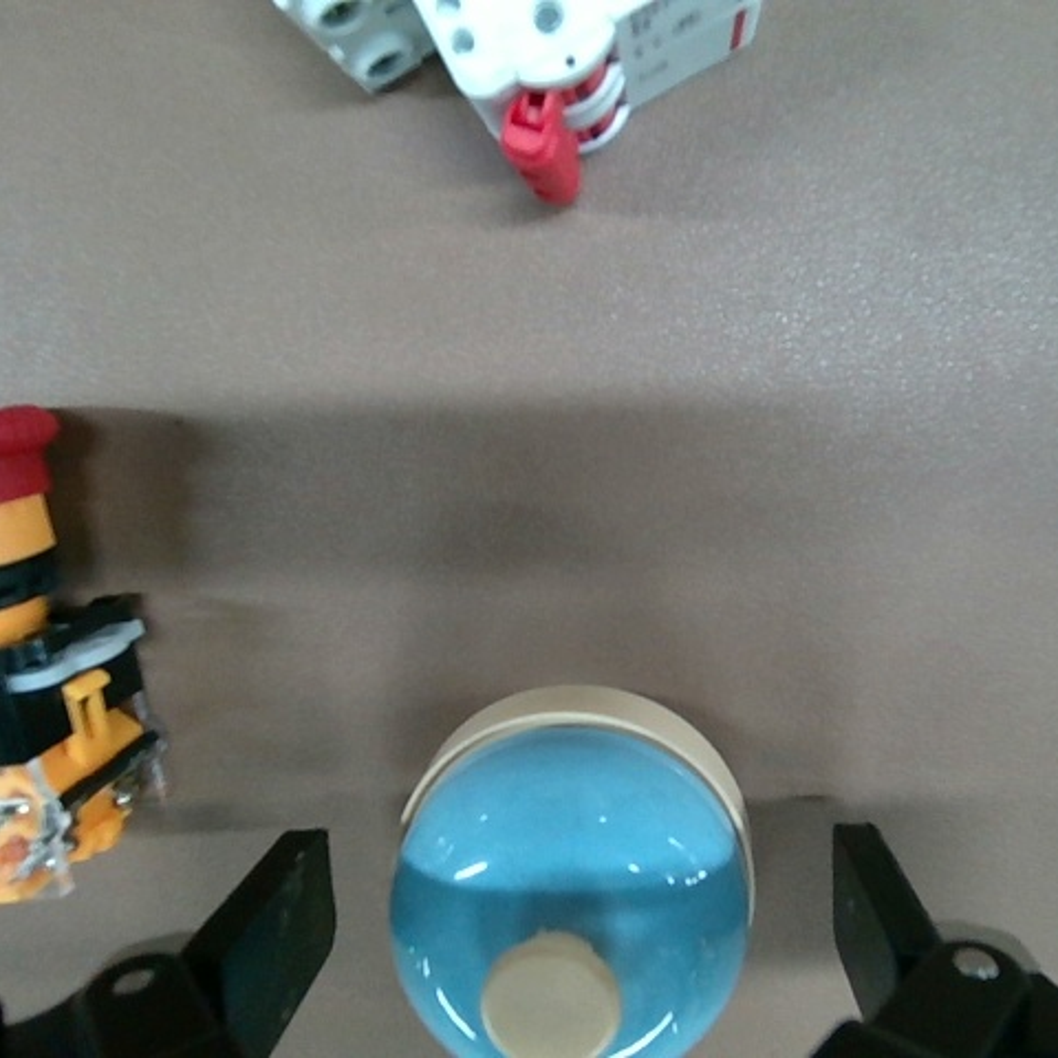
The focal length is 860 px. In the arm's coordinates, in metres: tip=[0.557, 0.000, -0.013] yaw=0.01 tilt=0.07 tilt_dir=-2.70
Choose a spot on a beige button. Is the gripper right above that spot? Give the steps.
Beige button: pixel (552, 1003)
Spot straight below the gripper: (581, 843)
Offset right in the picture ≈ 0.001 m
Offset up in the picture ≈ 0.003 m
Picture right, in the arm's axes = (cos(yaw), sin(yaw)) = (cos(0.01), sin(0.01)) = (1.000, 0.010)
Picture up, in the arm's axes = (-sin(yaw), cos(yaw)) = (-0.010, 1.000)
Move = offset right × picture right + offset up × picture up = 0.001 × (1.000, 0.010) + 0.003 × (-0.010, 1.000) = (0.001, 0.003) m
Target = tip + move = (0.557, 0.000) + (0.001, 0.003) = (0.558, 0.003) m
Length of the move = √(0.001² + 0.003²) = 0.003 m
Lined up (within 0.02 m)? 0.003 < 0.02, so yes
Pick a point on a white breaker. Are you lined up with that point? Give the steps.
White breaker: pixel (611, 56)
Spot straight below the gripper: (581, 843)
Offset right in the picture ≈ 0.010 m
Offset up in the picture ≈ 0.129 m
Picture right, in the arm's axes = (cos(yaw), sin(yaw)) = (cos(0.01), sin(0.01)) = (1.000, 0.010)
Picture up, in the arm's axes = (-sin(yaw), cos(yaw)) = (-0.010, 1.000)
Move = offset right × picture right + offset up × picture up = 0.010 × (1.000, 0.010) + 0.129 × (-0.010, 1.000) = (0.009, 0.129) m
Target = tip + move = (0.557, 0.000) + (0.009, 0.129) = (0.566, 0.129) m
Length of the move = √(0.009² + 0.129²) = 0.129 m
Lined up (within 0.02 m)? 0.129 ≥ 0.02, so no
